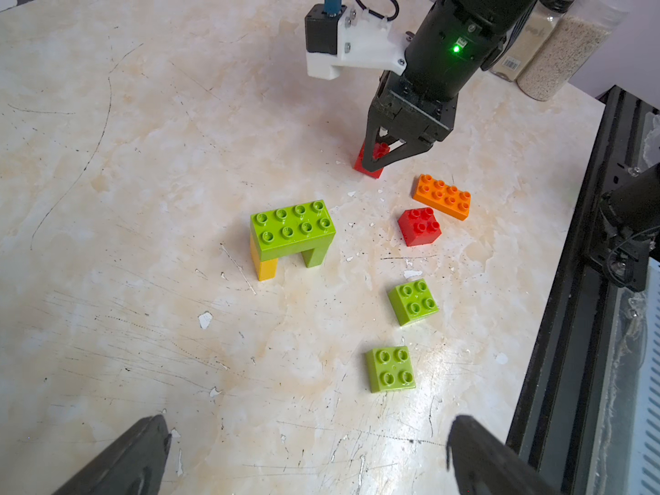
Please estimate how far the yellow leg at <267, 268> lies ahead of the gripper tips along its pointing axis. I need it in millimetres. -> 171 millimetres
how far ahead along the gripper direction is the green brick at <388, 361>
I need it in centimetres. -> 12.3 centimetres
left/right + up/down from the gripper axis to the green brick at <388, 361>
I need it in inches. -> 2.7 inches to the right, 3.5 inches down
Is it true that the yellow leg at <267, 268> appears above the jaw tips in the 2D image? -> yes
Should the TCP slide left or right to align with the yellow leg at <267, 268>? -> left
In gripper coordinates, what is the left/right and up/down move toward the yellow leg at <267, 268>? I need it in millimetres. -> 30 millimetres to the left, 36 millimetres down
